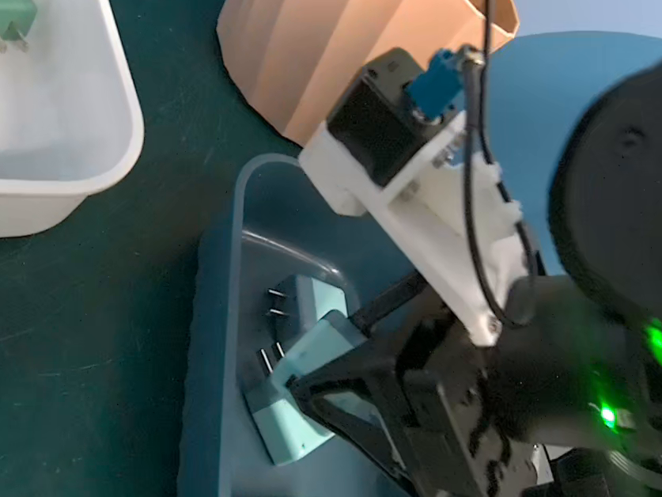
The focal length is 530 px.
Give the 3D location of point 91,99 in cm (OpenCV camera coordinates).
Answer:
(-12.2, -7.2, 27.5)

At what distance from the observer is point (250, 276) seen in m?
0.343

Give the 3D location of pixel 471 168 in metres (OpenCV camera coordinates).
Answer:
(0.043, -0.023, 0.159)

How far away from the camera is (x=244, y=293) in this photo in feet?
1.095

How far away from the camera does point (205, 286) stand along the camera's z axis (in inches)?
11.70

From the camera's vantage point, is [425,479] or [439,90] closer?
[439,90]

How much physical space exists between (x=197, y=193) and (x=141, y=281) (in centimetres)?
7.2

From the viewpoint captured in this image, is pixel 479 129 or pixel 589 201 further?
pixel 479 129

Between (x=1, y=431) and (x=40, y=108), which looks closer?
(x=1, y=431)

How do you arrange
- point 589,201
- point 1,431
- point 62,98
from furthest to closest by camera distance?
point 62,98 > point 1,431 > point 589,201

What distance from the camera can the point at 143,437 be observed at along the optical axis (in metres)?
0.264

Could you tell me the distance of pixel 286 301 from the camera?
1.153ft

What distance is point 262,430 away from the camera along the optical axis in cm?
30.5

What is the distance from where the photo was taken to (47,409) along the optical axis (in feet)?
0.791

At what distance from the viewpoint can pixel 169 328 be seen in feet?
0.967

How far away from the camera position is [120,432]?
0.845ft

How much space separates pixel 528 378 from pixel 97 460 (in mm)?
189

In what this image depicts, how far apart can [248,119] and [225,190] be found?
0.072 metres

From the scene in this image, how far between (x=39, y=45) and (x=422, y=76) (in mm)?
242

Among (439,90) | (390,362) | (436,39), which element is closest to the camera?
(439,90)

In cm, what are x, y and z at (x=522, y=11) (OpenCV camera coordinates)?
(17.6, -20.2, 46.7)

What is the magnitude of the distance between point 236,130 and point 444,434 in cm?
27.4

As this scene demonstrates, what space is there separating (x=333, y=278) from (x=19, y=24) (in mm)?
245
